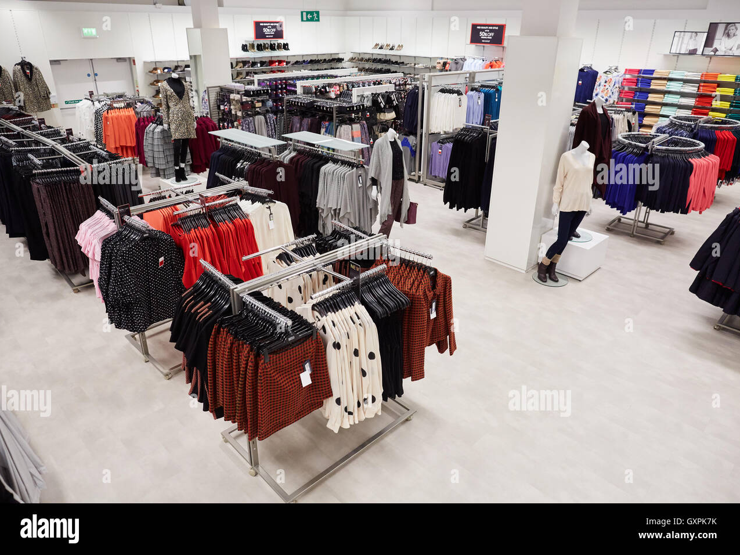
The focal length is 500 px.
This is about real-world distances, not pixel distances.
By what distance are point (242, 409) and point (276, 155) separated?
3816 millimetres

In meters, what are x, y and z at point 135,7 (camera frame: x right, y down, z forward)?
(-5.77, -6.63, 12.26)

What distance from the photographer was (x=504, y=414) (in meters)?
3.92

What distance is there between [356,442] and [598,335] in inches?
109

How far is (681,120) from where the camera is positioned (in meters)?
8.77

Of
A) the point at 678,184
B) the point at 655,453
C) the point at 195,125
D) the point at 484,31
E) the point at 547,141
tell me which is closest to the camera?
the point at 655,453

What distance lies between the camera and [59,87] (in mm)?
11970

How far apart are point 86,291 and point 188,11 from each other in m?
10.4

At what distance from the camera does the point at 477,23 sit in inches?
534

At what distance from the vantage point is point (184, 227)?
406 cm

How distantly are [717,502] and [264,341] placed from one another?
304 cm

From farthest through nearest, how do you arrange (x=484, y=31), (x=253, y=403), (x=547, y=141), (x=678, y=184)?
1. (x=484, y=31)
2. (x=678, y=184)
3. (x=547, y=141)
4. (x=253, y=403)

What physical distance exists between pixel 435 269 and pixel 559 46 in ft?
10.7

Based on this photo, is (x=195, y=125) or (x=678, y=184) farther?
(x=195, y=125)

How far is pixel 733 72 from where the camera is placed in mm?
10061

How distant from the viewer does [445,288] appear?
3.42 metres

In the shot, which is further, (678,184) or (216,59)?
(216,59)

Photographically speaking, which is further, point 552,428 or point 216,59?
point 216,59

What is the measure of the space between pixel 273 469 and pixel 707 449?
310 cm

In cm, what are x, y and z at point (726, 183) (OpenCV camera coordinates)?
(616, -162, 864)

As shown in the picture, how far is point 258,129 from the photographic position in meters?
8.31

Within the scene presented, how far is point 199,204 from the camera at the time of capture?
430 centimetres

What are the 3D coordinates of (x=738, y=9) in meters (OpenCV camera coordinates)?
(7.08, -5.15, 9.61)
